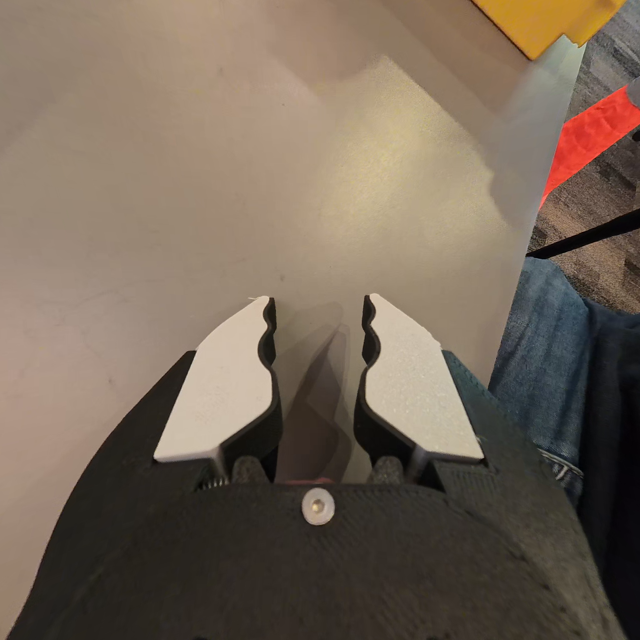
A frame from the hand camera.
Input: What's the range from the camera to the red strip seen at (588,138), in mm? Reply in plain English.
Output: The z-distance from the camera to the red strip seen at (588,138) is 935 mm.
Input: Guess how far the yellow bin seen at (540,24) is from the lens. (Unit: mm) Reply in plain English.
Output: The yellow bin seen at (540,24) lies at roughly 223 mm from the camera.
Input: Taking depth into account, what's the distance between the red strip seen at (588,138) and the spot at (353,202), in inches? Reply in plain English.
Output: The distance separating the red strip seen at (588,138) and the spot at (353,202) is roughly 51.7 in.
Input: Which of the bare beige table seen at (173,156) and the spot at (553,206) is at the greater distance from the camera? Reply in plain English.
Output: Measured from the camera, the farther of the bare beige table seen at (173,156) and the spot at (553,206) is the spot at (553,206).
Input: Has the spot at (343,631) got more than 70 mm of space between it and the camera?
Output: no
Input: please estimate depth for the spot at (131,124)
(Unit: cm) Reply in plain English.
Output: From the viewpoint of this photo, the spot at (131,124) is 14.3 cm away.
